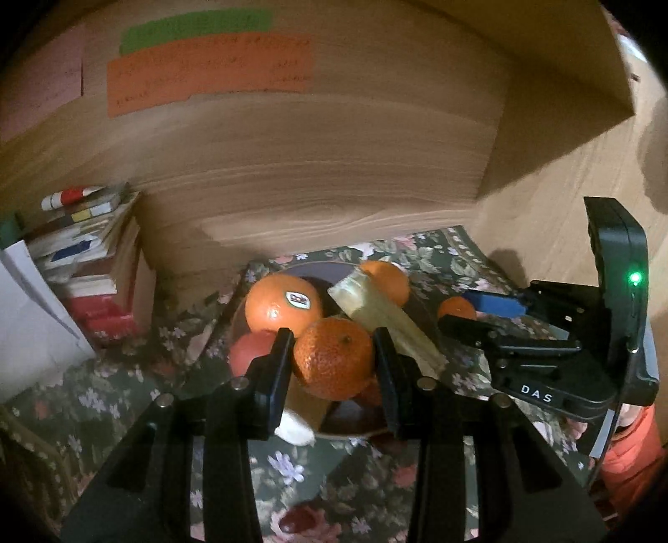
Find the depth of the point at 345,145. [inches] 10.5 inches
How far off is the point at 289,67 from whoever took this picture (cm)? 18.4 centimetres
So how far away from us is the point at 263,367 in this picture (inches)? 3.4 inches
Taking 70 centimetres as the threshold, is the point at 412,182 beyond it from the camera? no
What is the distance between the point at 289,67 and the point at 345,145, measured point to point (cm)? 11.1 centimetres
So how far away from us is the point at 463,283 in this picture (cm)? 33.1 centimetres
